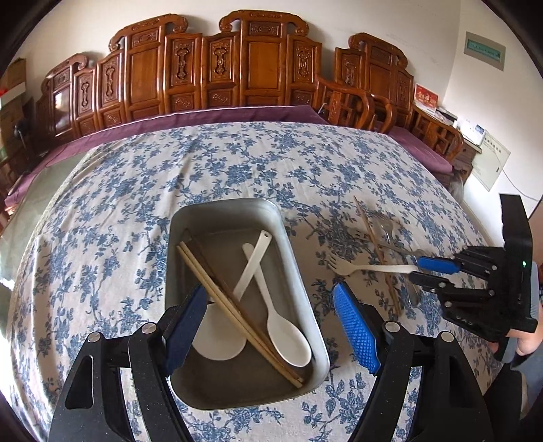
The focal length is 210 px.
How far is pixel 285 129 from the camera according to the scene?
1.759 feet

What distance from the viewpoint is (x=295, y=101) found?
42.06 inches

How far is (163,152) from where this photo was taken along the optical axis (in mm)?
416

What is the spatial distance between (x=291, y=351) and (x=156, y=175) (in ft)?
1.230

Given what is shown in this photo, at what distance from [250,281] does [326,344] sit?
109 millimetres

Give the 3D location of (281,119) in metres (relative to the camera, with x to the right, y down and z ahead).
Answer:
(0.047, -0.524, 0.883)

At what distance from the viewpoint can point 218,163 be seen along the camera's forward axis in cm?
38.9

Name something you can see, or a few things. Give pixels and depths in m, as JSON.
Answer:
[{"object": "tray", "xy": [295, 273], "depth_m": 0.191}]

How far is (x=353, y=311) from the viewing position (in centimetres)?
8.8

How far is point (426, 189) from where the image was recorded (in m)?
0.423

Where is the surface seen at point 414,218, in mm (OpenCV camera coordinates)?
(280, -26, 338)

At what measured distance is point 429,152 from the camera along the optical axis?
2.953 ft

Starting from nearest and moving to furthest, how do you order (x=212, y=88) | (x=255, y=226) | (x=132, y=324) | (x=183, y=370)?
1. (x=183, y=370)
2. (x=132, y=324)
3. (x=255, y=226)
4. (x=212, y=88)

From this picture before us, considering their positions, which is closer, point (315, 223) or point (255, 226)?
point (255, 226)

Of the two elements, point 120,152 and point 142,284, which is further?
point 120,152

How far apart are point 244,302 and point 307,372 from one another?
99mm

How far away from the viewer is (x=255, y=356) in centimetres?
17.6

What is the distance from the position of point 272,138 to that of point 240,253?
1.152 feet
